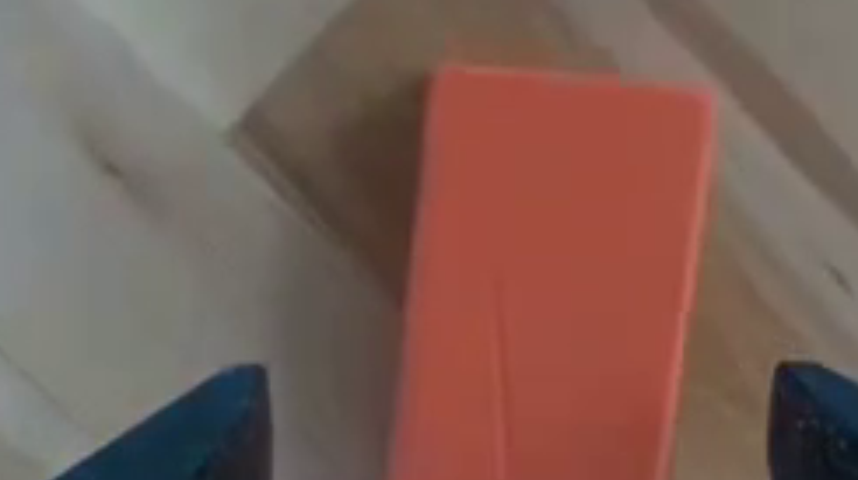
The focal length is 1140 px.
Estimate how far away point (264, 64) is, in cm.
13.3
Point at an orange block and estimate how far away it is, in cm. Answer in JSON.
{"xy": [569, 159], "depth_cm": 11.6}
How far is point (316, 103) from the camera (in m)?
0.133
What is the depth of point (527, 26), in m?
0.132
